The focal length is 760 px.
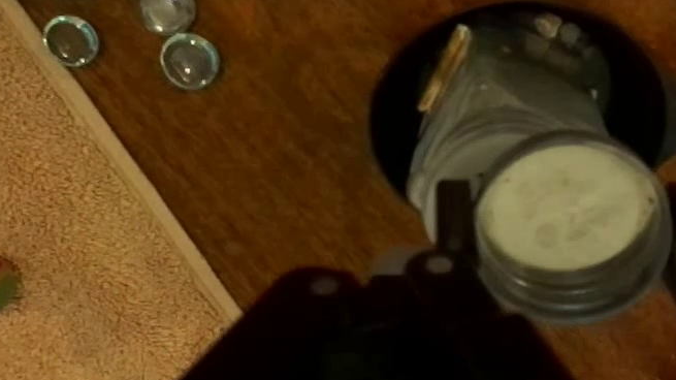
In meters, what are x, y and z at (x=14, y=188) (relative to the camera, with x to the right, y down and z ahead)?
(-0.125, -0.001, 0.313)

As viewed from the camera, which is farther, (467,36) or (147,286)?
(147,286)

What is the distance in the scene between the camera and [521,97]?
0.631 feet

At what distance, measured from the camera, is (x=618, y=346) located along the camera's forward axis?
30.6 cm

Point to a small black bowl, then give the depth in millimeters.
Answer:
[391,123], 245 millimeters

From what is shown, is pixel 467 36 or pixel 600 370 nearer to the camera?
pixel 467 36

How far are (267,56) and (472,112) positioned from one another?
4.17 inches

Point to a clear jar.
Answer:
(518,85)

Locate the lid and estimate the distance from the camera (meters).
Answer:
[567, 203], 0.162 meters

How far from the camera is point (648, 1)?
0.246 meters

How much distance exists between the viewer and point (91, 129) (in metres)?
0.301

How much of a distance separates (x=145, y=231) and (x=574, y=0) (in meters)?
0.189

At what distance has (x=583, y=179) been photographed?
0.527 feet

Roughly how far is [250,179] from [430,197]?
0.418ft

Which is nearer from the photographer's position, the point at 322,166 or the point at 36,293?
the point at 322,166

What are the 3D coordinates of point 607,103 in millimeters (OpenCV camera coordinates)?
(94, -30, 255)

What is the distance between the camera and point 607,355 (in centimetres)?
30.9

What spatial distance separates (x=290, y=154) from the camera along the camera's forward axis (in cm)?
29.4

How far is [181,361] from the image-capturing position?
34.2cm

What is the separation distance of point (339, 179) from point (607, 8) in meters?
0.118
